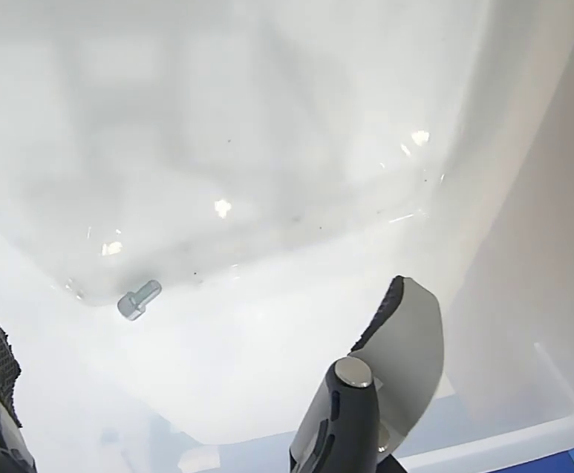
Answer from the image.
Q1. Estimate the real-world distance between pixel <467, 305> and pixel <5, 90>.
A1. The distance is about 255 mm.

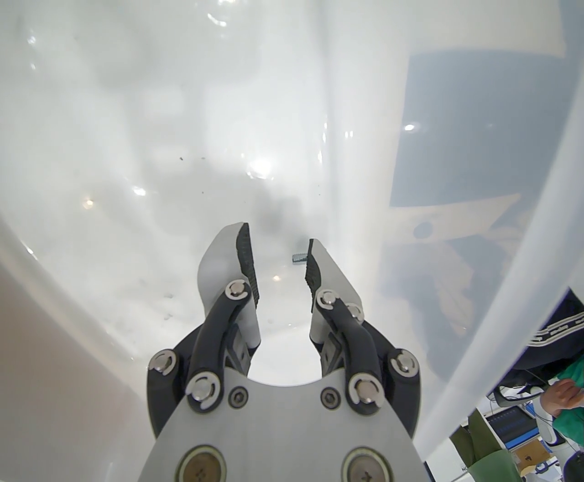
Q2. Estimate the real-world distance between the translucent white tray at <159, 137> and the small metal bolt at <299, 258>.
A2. The distance is about 100 mm.

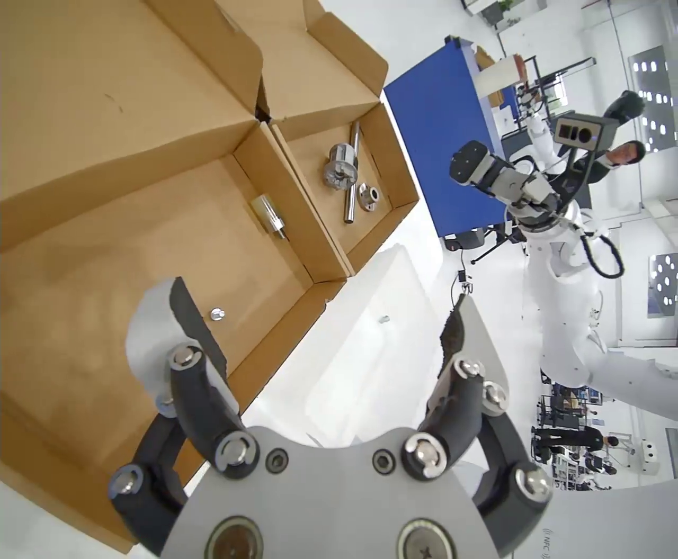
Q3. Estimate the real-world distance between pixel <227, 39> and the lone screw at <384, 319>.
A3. The distance is about 461 mm.

